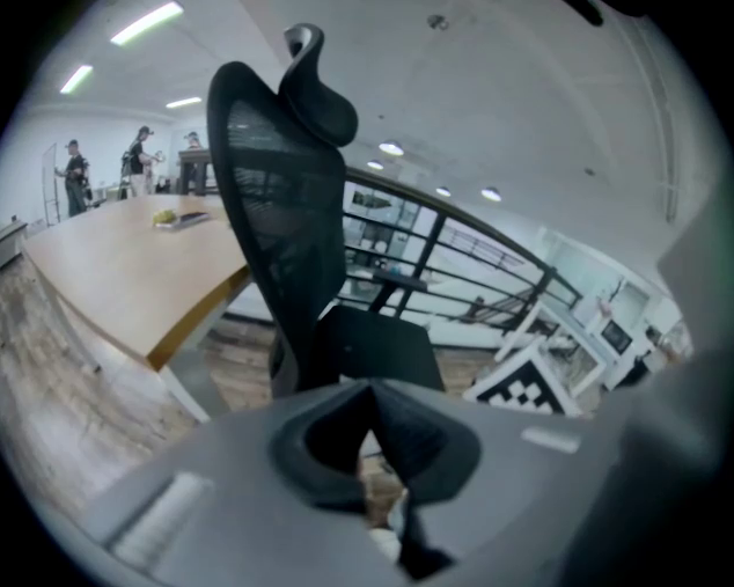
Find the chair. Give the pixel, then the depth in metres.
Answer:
[284, 230], 0.231 metres

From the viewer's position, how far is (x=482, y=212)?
466.1 cm

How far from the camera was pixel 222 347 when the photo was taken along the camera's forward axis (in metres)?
0.82

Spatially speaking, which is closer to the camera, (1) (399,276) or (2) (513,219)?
(1) (399,276)

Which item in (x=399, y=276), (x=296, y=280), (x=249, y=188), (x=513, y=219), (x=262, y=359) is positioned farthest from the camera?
(x=513, y=219)

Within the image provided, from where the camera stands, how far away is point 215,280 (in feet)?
0.60

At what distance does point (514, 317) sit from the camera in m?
1.58

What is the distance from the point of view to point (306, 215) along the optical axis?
29.3 centimetres

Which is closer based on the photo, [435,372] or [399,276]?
[435,372]

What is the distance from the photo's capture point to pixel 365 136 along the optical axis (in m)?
3.66

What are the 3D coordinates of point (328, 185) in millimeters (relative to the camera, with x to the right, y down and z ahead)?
(-95, -264, 382)

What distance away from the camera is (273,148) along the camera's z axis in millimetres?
173

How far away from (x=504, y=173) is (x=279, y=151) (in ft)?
17.77

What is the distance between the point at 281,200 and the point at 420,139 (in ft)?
16.37

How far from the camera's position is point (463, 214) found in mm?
900

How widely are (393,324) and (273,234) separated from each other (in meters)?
0.59

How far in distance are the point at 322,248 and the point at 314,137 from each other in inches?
9.54

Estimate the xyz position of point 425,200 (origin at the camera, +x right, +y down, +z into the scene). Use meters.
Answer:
(0.311, -0.494, 0.840)
